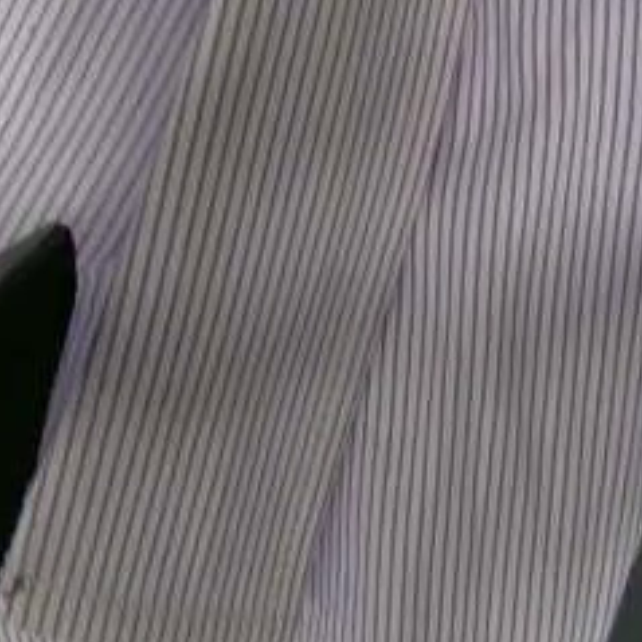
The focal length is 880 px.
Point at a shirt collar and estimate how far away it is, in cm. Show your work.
Pixel: (189, 474)
Edges: (179, 110), (426, 184)
Size in pixels = sqrt((426 - 179)**2 + (184 - 110)**2) = 258 px
True size ~ 4.4 cm
Distance = focal length * true size / size in pixels = 880 * 4.4 / 258 = 15.0 cm
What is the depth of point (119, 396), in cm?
14.6
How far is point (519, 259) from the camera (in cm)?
15.6
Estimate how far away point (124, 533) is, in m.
0.15
